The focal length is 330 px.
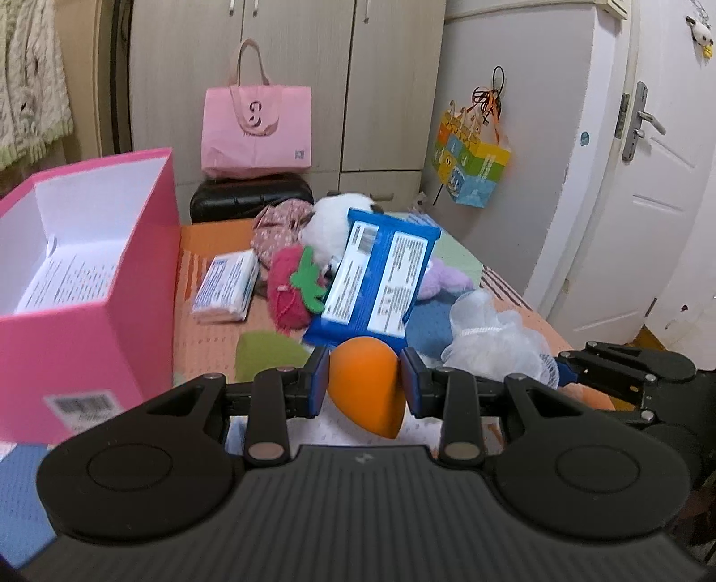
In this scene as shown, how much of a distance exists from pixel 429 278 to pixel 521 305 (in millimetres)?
122

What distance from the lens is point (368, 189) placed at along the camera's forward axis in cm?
120.6

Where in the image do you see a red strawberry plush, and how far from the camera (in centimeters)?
[291, 287], 24.7 centimeters

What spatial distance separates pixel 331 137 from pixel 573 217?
2.552 ft

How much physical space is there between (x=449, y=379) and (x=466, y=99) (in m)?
1.09

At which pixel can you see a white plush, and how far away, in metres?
(331, 215), 0.303 metres

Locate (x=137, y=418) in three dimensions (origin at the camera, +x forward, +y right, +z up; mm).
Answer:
(60, -52, -33)

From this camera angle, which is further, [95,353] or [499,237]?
[499,237]

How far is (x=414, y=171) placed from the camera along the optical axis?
123.6cm

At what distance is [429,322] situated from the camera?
0.29 m

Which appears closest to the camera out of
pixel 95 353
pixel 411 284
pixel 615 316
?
pixel 95 353

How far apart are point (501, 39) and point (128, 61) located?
3.658ft

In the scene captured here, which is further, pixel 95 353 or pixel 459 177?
pixel 459 177

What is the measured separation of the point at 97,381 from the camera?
11.7 centimetres

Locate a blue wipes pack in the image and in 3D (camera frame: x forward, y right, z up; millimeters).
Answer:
(381, 273), at (265, 16, 3)

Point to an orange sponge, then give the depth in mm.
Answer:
[369,385], 148 mm

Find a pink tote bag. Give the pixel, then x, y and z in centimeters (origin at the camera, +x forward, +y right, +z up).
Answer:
[255, 126], at (82.4, -29.0, 41.5)

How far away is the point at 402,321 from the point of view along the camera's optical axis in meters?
0.24

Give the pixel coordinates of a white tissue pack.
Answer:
(226, 287)

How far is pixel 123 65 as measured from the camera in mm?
677

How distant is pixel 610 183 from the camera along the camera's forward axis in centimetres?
64.5

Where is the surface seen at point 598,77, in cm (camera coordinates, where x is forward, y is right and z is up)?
(50.4, 53.4, 44.7)

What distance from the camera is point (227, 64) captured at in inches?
30.55
